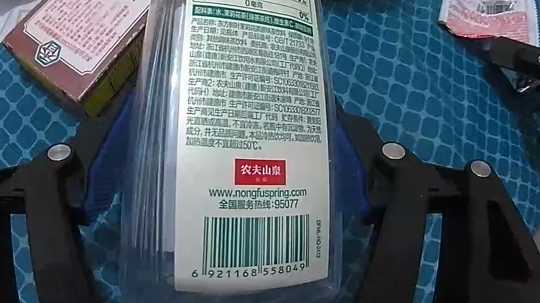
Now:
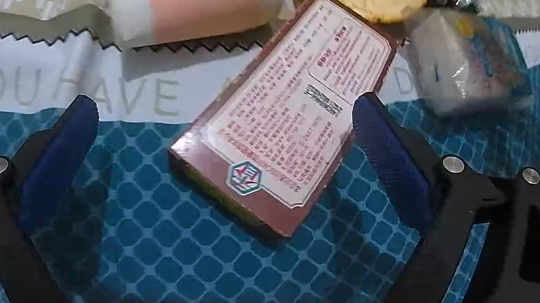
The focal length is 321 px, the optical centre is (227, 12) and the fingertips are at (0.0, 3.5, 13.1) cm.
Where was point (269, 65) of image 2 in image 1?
out of view
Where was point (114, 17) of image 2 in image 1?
out of view
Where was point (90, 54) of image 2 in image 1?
out of view
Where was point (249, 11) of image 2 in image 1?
out of view
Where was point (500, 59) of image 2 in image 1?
out of view
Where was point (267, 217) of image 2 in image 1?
[62, 83]
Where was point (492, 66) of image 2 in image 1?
out of view
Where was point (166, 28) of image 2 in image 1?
out of view
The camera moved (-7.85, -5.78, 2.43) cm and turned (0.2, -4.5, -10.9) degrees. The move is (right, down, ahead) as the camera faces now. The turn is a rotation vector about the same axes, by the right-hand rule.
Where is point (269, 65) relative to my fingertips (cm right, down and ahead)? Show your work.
Match in image 1: out of view, so can't triangulate
Depth by eye ≈ 14.2 cm
Right of the camera = (x - centre x) * depth / focal length = (269 - 227) * 14.2 / 321 = 1.9 cm
Down from the camera = (y - centre y) * depth / focal length = (65 - 12) * 14.2 / 321 = 2.3 cm
Offset = (right, down, depth) - fingertips = (1.9, 2.3, 14.2) - (0.0, 3.5, 13.1) = (1.9, -1.2, 1.1) cm
If I closed now, would that point be between the fingertips? maybe
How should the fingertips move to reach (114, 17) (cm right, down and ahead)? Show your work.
Match in image 1: out of view, so can't triangulate
Depth by eye ≈ 14.1 cm
Right of the camera ≈ -5.2 cm
Down from the camera ≈ 0.2 cm
Offset = (right, down, depth) - fingertips = (-5.2, 0.2, 14.1) - (0.0, 3.5, 13.1) = (-5.2, -3.3, 1.0) cm
If I closed now, would that point be between the fingertips? no
